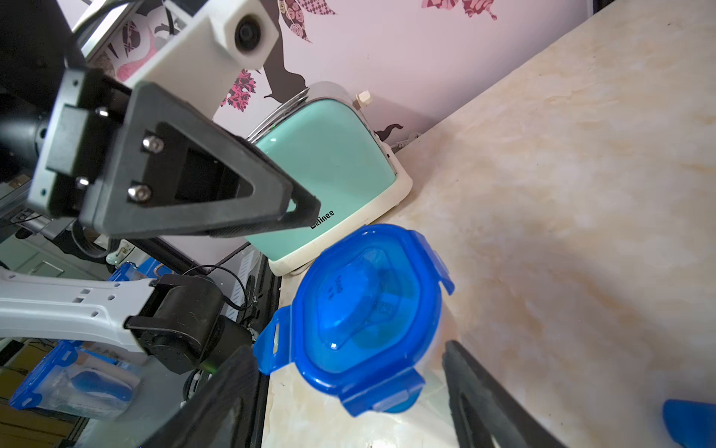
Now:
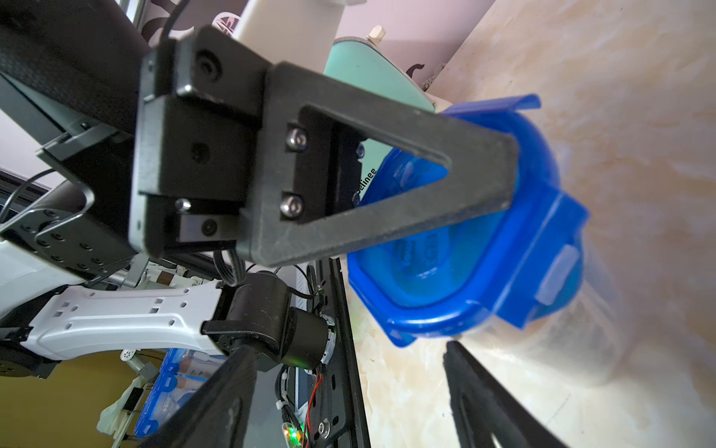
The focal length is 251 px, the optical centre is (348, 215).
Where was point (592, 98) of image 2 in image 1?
[500, 225]
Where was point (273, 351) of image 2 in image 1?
[194, 354]
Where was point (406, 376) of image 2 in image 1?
[307, 407]
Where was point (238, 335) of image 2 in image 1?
[161, 333]
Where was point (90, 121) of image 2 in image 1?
moved
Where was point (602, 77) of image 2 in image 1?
[511, 212]
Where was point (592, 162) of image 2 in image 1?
[484, 276]
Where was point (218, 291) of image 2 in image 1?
[151, 289]
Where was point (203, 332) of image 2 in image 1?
[125, 326]
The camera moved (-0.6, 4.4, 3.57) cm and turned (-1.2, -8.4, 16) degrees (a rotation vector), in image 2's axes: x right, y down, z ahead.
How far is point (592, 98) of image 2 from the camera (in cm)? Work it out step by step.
Match in image 1: (500, 225)
Lens distortion: small, but non-square pixels can throw off triangulation
Estimated depth ~ 20.9 cm
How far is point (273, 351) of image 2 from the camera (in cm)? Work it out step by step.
Match in image 1: (194, 354)
Lens distortion: small, but non-square pixels can throw off triangulation
Estimated depth ~ 27.2 cm
